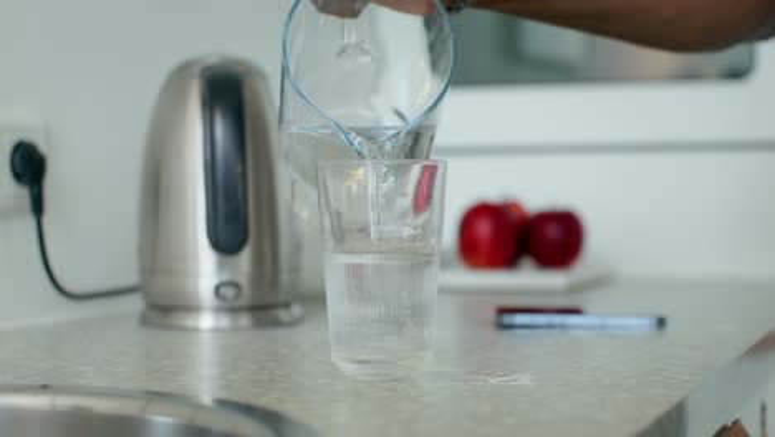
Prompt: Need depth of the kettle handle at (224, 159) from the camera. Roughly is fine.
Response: 158 centimeters

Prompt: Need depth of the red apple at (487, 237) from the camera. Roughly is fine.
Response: 203 centimeters

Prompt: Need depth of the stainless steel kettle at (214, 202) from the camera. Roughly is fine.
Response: 158 centimeters

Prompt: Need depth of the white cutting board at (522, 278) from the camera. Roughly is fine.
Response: 194 centimeters

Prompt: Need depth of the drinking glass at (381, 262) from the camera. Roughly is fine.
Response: 125 centimeters

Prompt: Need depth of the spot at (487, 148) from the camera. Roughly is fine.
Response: 223 centimeters

